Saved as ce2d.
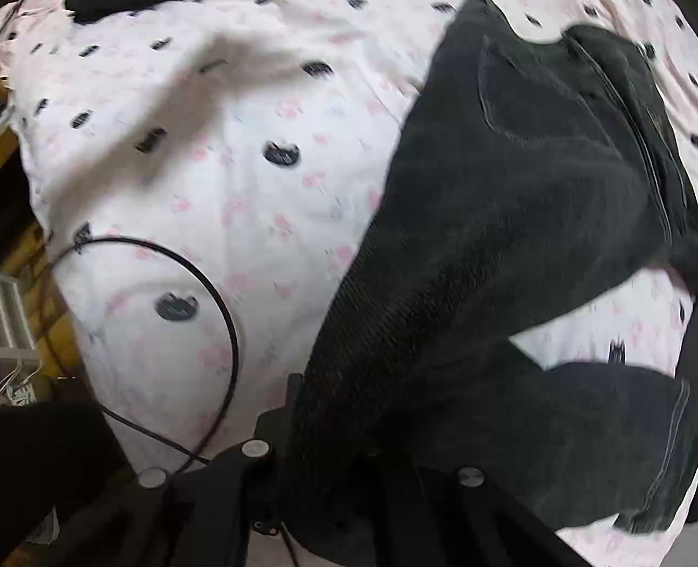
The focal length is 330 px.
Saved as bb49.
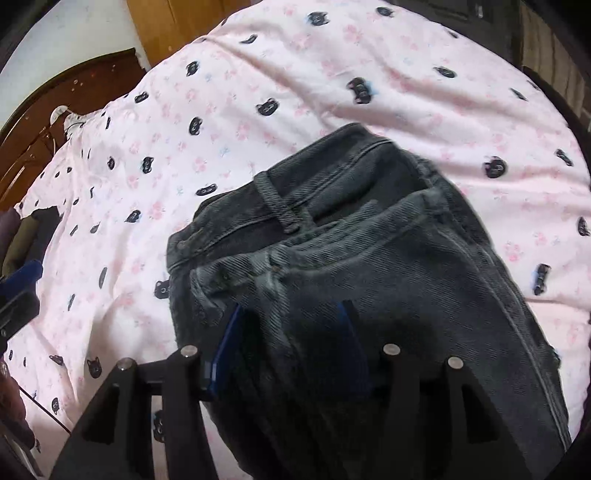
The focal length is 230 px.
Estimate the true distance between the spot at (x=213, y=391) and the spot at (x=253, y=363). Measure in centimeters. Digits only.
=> 4.9
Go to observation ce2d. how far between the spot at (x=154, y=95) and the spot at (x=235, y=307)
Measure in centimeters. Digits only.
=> 27.1
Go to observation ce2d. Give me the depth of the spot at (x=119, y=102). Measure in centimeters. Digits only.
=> 28.0
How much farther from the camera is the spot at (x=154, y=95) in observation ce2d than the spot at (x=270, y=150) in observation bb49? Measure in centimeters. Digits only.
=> 5.6
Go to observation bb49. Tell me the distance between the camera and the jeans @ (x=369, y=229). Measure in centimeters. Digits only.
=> 11.7
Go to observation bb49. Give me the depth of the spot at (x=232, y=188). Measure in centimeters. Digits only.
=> 23.1
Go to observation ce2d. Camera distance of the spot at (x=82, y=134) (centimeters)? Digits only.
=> 26.6
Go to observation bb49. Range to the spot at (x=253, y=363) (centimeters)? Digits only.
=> 10.8
